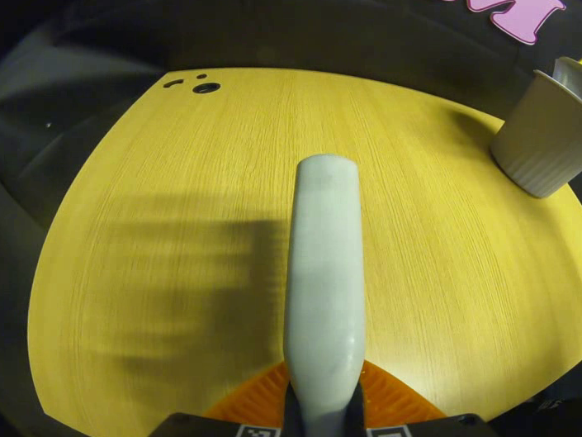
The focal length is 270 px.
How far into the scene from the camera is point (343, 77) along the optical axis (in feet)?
1.715

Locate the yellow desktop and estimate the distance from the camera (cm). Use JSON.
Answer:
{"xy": [189, 212], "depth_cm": 27.0}

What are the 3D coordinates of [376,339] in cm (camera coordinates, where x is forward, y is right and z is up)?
(20.3, 7.5, -12.2)

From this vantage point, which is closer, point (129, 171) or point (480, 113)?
point (129, 171)

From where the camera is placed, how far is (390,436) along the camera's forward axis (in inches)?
2.00

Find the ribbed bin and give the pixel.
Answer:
(548,146)

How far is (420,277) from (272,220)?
0.555 ft

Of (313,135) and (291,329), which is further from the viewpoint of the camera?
(313,135)

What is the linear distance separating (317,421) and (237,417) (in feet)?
0.108

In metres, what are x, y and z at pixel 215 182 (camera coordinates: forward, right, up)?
(0.298, -0.089, 0.049)

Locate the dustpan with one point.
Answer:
(581, 76)

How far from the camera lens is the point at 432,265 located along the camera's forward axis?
0.252m

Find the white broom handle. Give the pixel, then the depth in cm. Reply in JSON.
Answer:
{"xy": [325, 270], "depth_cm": 10.8}

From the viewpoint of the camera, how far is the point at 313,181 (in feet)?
0.447

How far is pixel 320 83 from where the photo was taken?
1.590 feet

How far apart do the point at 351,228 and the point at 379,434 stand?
0.099 meters

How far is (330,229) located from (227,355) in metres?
0.157

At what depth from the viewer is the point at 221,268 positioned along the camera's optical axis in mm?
236

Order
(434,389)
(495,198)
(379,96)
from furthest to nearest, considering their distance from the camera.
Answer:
1. (379,96)
2. (495,198)
3. (434,389)

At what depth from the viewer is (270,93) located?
43.9cm

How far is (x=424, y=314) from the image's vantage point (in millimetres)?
219
